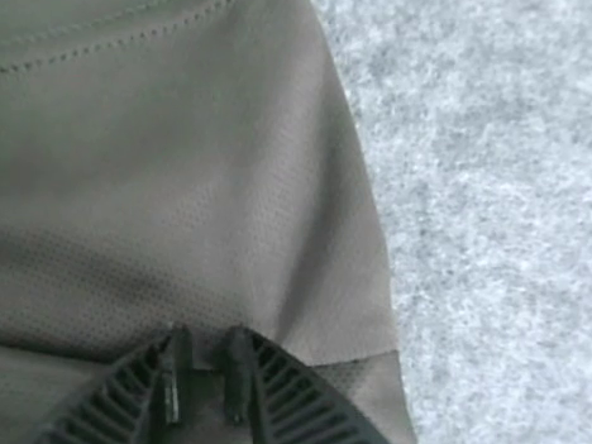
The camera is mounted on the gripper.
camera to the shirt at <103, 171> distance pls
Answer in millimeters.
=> 118 mm
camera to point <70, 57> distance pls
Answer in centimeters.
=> 12.1 cm
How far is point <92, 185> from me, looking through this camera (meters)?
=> 0.117 m
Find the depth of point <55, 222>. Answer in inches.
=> 4.5 in
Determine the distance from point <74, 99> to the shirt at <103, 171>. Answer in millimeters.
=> 17 mm
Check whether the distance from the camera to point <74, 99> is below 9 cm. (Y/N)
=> N
